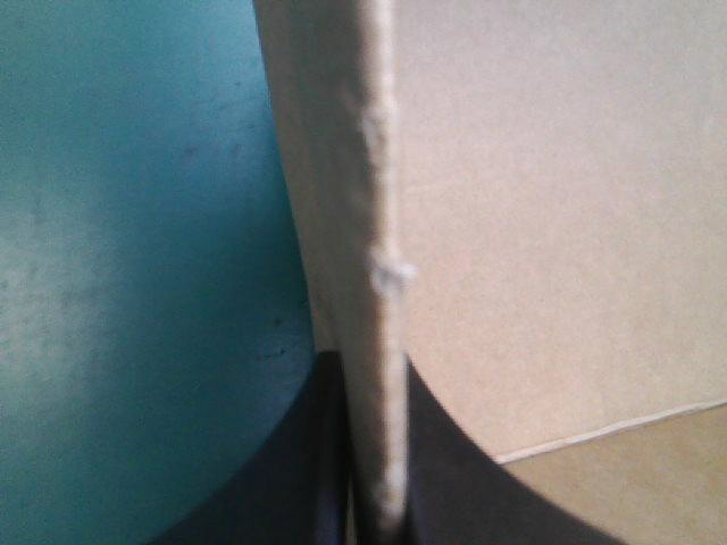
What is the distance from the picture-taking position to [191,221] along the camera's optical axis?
0.231 metres

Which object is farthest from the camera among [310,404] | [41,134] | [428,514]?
[41,134]

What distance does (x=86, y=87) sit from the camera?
22.0 centimetres

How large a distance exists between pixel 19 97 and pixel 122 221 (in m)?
0.059

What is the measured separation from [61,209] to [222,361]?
0.088 m

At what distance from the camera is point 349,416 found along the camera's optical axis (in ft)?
0.311

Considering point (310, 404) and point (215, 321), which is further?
point (215, 321)

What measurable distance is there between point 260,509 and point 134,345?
18.6 centimetres

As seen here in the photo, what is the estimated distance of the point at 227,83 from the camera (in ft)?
0.748

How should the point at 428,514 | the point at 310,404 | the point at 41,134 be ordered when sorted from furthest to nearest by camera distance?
the point at 41,134 > the point at 310,404 > the point at 428,514

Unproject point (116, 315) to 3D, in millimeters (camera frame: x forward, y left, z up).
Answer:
(229, 98, -29)

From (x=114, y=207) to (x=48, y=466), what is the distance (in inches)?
4.30

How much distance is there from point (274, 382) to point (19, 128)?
142 millimetres

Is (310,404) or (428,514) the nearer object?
(428,514)

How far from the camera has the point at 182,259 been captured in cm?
23.1

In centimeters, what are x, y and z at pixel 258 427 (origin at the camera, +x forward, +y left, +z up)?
(24.4, 4.4, -7.9)

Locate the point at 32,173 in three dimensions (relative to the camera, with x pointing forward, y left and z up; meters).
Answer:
(0.218, 0.125, 0.027)

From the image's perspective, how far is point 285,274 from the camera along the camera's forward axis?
24.0cm

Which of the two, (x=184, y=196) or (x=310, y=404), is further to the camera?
(x=184, y=196)

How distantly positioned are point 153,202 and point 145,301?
41mm

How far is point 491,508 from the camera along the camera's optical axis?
0.210 ft

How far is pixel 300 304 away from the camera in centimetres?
24.2

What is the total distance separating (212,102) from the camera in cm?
22.8
